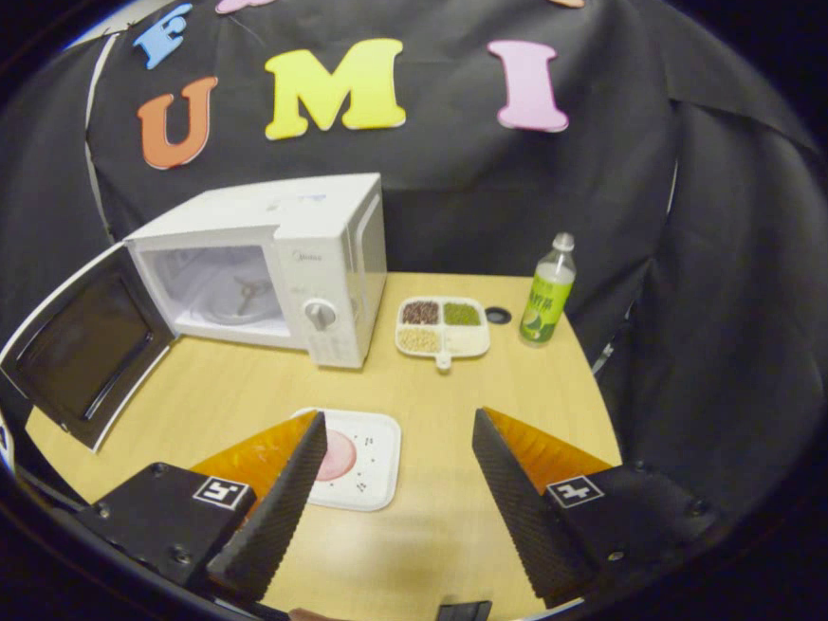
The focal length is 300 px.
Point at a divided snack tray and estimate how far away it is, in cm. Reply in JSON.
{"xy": [441, 326], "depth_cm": 52.0}
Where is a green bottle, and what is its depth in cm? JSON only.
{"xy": [546, 293], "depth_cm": 39.2}
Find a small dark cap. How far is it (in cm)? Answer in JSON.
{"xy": [498, 315], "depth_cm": 54.7}
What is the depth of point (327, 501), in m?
0.258
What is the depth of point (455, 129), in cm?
51.8
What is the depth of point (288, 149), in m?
0.604
